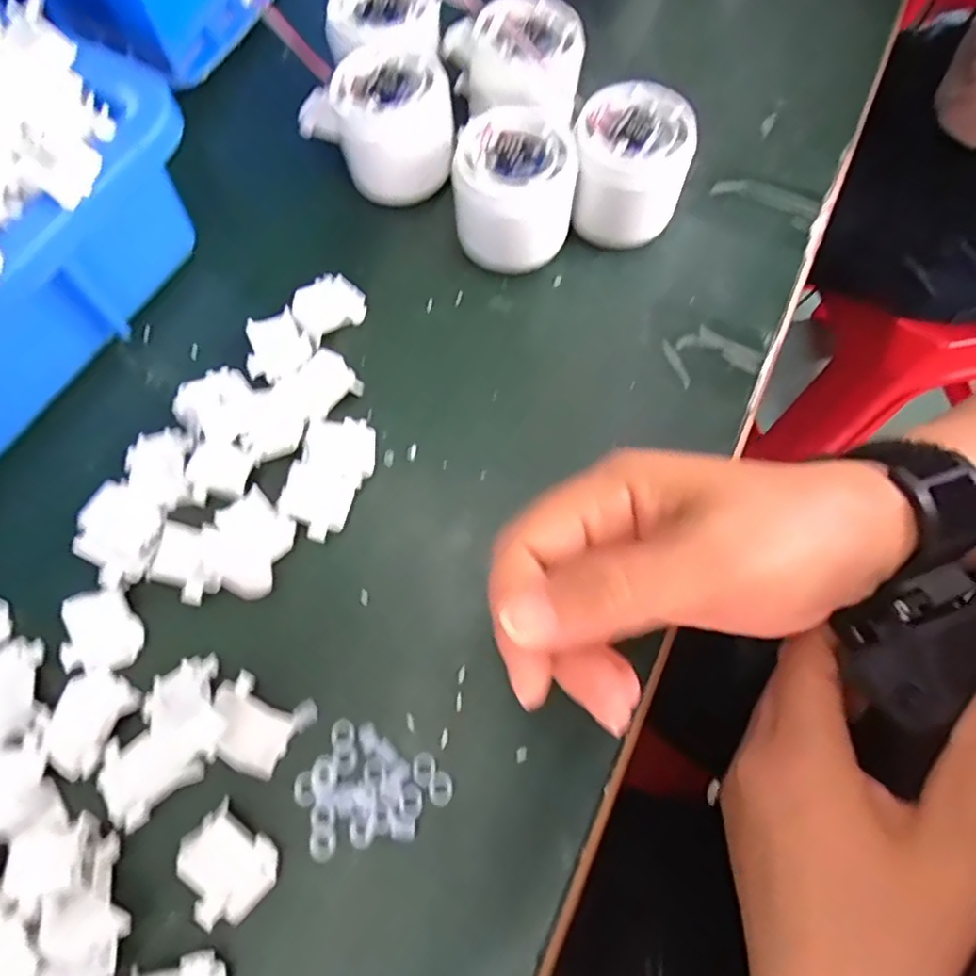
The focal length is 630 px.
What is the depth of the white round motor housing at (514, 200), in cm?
31.3
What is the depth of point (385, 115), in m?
0.302
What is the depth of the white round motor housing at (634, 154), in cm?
31.7
